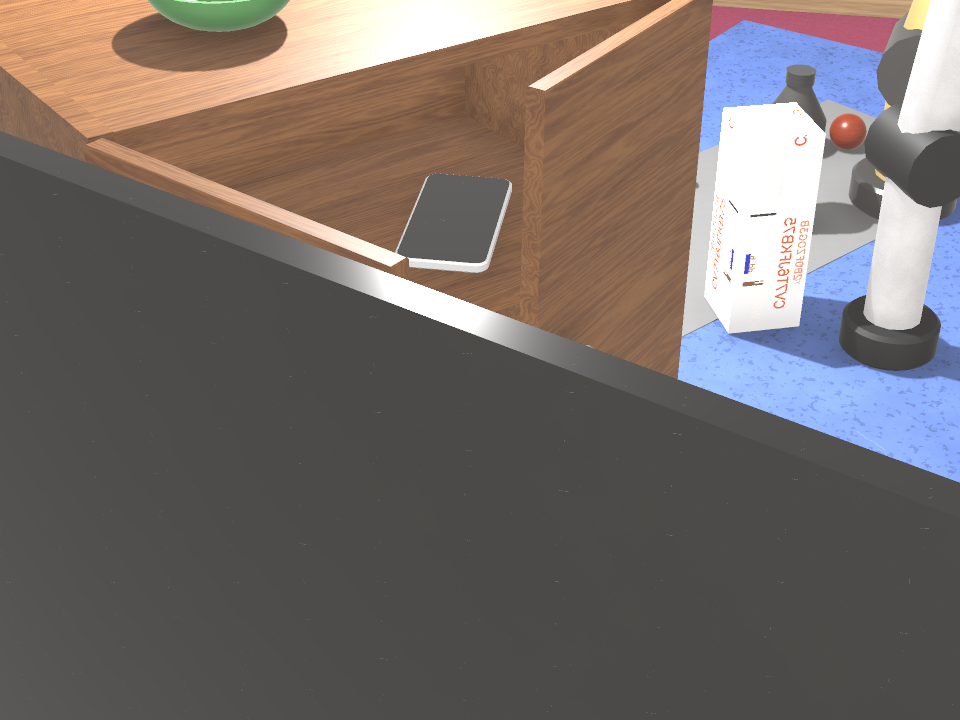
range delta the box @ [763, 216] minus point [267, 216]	62.8 centimeters
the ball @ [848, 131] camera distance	183.4 centimeters
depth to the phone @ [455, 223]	122.1 centimeters
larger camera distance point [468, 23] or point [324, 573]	point [468, 23]
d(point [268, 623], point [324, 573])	6.9 centimeters
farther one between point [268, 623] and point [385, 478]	point [268, 623]
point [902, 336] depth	144.6 centimeters
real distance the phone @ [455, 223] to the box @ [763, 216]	35.9 centimeters
